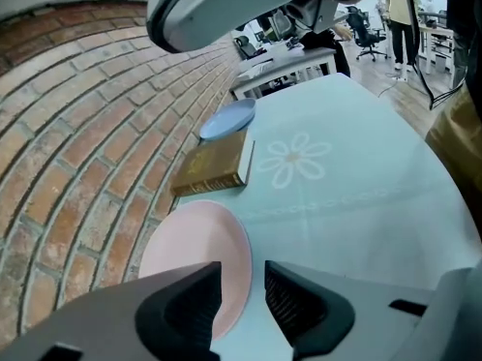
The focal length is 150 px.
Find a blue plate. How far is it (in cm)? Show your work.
Location: (227, 120)
Endpoints: (199, 134), (255, 106)
Span in the image = √((255 - 199)² + (134 - 106)²) = 63 px
True span ≈ 26.0 cm
Depth = focal length × true span / span in the image = 150 × 26.0 / 63 = 61.9 cm
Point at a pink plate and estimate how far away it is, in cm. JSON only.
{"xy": [191, 250], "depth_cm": 29.3}
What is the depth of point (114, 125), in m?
0.292
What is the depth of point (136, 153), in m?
0.349
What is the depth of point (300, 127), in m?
0.367
